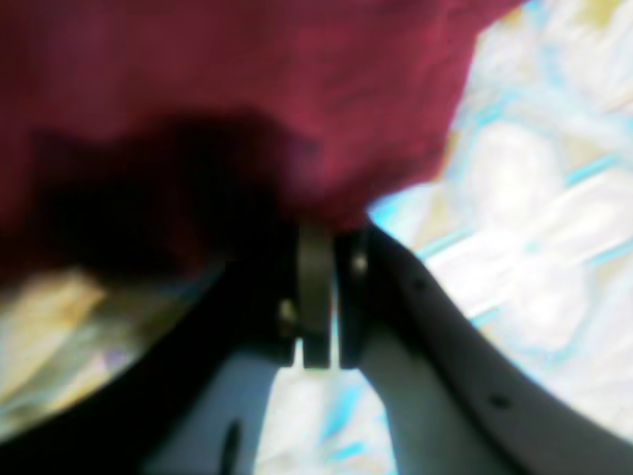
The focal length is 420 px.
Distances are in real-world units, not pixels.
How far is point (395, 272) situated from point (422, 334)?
0.70 inches

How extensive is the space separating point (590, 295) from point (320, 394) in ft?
0.314

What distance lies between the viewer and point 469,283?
0.128 metres

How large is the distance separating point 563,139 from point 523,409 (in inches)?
3.81

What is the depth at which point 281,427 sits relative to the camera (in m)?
0.130

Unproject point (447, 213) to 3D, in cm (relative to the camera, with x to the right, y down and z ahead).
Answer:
(3.8, -0.7, 12.2)

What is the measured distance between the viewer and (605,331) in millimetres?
144

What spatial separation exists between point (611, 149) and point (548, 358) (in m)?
0.071

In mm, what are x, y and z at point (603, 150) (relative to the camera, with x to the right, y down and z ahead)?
(87, -26, 126)

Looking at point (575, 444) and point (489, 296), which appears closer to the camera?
point (575, 444)

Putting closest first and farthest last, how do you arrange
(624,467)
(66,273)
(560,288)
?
1. (624,467)
2. (66,273)
3. (560,288)

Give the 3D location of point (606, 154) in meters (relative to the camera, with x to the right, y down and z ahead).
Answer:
(0.088, -0.025, 0.127)

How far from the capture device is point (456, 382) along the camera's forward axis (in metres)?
0.059

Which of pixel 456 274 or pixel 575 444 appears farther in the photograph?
pixel 456 274

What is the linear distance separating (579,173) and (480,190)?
0.033 m

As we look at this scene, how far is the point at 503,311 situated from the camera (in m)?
0.134

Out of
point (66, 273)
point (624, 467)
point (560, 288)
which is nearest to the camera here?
point (624, 467)

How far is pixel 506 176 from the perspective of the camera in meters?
0.122

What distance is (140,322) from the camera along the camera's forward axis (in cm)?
11.8

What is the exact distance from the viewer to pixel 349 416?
5.25 inches

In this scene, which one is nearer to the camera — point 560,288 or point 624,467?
point 624,467

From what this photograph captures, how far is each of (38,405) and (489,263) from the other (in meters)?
0.137

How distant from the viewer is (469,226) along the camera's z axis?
0.406 feet
